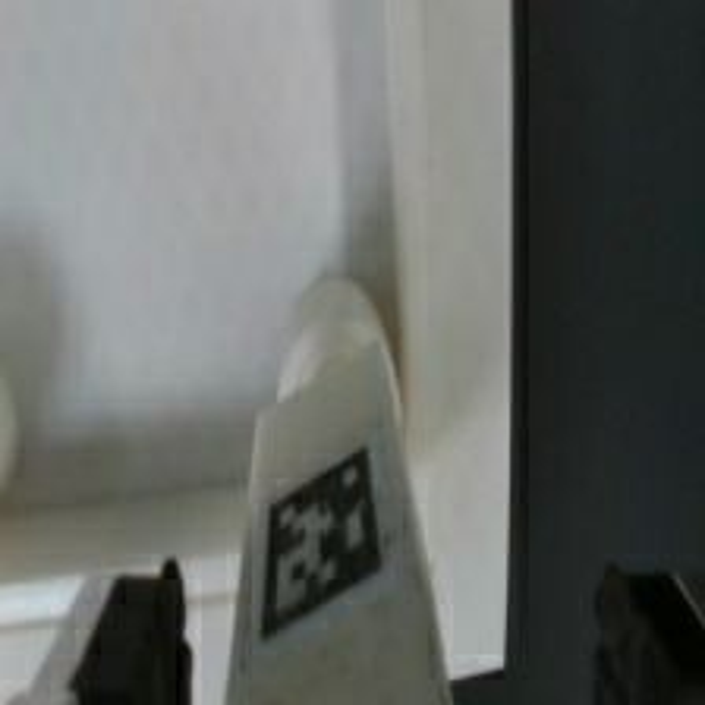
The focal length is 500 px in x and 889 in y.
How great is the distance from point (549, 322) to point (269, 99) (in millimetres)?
94

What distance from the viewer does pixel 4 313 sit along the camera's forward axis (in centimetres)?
14.5

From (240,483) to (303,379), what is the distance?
4.4 cm

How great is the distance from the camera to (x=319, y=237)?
14.7 centimetres

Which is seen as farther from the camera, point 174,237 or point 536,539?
point 536,539

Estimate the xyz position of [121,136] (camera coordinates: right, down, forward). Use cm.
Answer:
(-6.6, -3.3, 14.0)

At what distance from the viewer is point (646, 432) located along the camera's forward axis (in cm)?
16.5

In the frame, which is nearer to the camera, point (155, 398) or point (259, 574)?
point (259, 574)

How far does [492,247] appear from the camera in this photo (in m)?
0.124

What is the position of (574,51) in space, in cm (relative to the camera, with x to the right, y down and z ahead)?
(6.3, -4.8, 14.5)

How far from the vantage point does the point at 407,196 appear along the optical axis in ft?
0.396

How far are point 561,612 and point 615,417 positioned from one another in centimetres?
4.3

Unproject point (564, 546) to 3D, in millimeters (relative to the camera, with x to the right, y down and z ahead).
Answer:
(71, 38, 170)

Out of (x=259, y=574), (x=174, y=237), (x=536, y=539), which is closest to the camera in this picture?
(x=259, y=574)

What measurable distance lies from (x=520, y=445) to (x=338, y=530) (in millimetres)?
97

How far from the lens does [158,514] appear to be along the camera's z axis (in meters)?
0.149

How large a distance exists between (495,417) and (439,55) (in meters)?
0.054

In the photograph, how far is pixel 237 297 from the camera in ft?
0.486

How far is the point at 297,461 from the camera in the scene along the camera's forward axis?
9.9cm

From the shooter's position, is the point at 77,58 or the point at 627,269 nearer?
the point at 77,58

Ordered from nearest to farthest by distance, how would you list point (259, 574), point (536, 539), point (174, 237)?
point (259, 574) < point (174, 237) < point (536, 539)

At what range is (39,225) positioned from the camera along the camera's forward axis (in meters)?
0.142

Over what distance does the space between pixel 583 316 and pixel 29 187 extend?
0.544ft
